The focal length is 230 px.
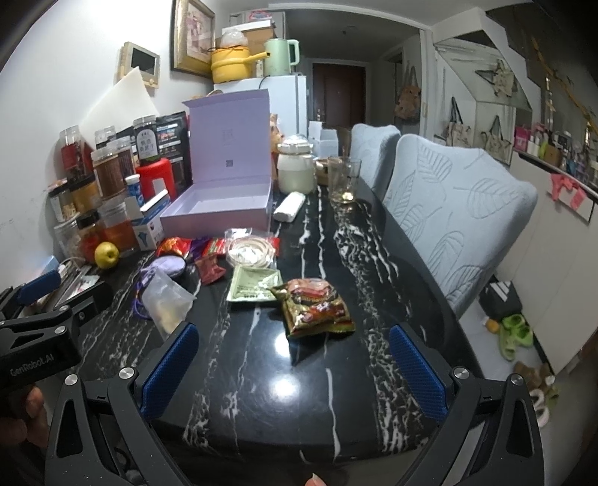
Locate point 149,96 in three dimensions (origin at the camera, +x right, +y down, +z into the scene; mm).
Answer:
(-523, -530, 568)

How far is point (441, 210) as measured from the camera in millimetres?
408

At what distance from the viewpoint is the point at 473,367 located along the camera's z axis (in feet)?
0.593

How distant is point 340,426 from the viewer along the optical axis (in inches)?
5.96

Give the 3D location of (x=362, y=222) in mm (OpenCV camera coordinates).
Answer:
(135, -44, 481)

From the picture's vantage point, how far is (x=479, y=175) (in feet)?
1.089

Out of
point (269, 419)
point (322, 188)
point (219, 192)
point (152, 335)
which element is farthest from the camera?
point (322, 188)

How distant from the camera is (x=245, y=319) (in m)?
0.263

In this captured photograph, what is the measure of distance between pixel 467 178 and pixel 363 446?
47.7cm

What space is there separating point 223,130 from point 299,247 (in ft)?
1.267

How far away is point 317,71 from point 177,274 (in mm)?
4090

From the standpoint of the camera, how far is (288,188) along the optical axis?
1.941 feet

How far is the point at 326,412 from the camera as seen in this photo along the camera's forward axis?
0.542ft

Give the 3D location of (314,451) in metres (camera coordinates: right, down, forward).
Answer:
(0.015, 0.171, 0.132)

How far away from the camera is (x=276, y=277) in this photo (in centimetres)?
30.7

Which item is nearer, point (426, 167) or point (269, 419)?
point (269, 419)

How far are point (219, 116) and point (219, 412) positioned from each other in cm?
62.1

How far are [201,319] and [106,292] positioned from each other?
15.9 cm

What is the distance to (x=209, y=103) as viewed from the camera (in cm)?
49.3

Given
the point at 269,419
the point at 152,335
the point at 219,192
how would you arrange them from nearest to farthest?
the point at 269,419 < the point at 152,335 < the point at 219,192

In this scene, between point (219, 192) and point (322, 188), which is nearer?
point (219, 192)

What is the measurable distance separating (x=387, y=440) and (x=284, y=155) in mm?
587

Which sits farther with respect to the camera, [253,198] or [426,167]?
[253,198]
